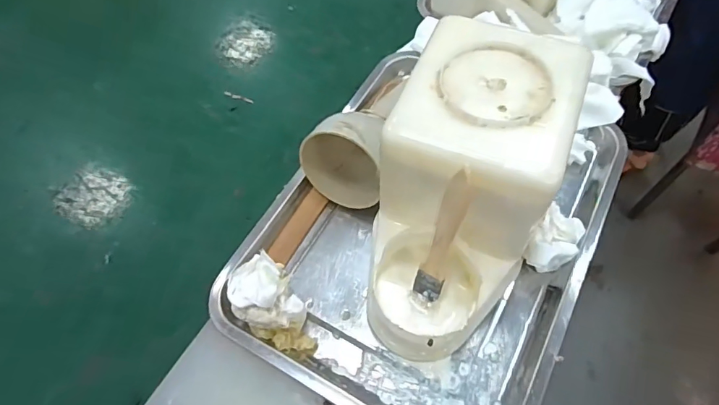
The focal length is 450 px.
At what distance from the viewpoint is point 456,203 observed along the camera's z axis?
31.0cm

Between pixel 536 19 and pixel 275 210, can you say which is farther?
pixel 536 19

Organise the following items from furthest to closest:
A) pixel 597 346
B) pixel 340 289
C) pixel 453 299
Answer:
pixel 597 346 > pixel 340 289 > pixel 453 299

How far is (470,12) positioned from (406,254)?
0.329 meters

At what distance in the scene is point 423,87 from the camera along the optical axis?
1.105 feet

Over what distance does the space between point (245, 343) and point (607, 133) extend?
42.4 centimetres

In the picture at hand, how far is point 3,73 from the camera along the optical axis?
0.621 meters

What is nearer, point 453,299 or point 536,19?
point 453,299

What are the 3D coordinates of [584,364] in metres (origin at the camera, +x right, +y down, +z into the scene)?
(0.534, 0.385, 1.070)

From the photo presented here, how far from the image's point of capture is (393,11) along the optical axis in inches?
27.58

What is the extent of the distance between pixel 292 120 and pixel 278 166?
75 mm

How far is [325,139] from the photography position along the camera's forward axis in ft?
1.585

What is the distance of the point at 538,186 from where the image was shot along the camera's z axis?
0.298 metres

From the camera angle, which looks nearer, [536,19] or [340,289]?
[340,289]

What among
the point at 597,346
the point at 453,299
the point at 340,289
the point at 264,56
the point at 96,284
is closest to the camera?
the point at 453,299

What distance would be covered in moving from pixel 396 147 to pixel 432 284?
0.113 metres

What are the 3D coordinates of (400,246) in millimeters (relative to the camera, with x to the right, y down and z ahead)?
(36, 39, 398)

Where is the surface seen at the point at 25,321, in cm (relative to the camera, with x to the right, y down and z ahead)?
(-36.1, 12.9, 48.8)

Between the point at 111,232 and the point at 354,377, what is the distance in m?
0.331

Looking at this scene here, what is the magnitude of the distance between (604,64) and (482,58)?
0.240m

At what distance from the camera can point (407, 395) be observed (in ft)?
1.259

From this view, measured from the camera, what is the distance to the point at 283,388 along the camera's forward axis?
37.8cm

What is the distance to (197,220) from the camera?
0.524 meters
